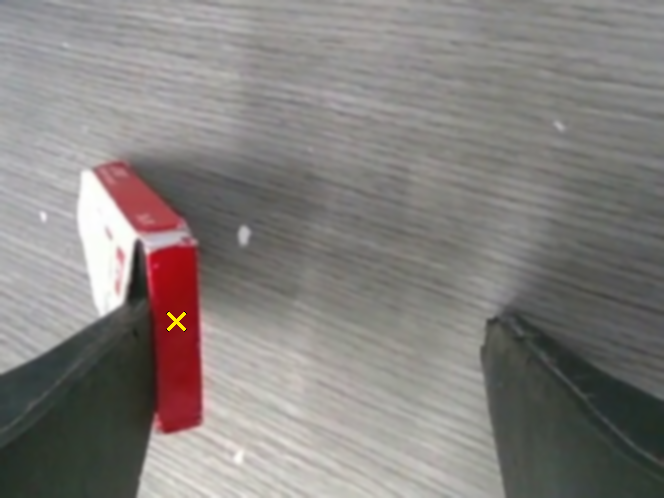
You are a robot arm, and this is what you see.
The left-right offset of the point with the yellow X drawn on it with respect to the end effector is 3 centimeters to the left.
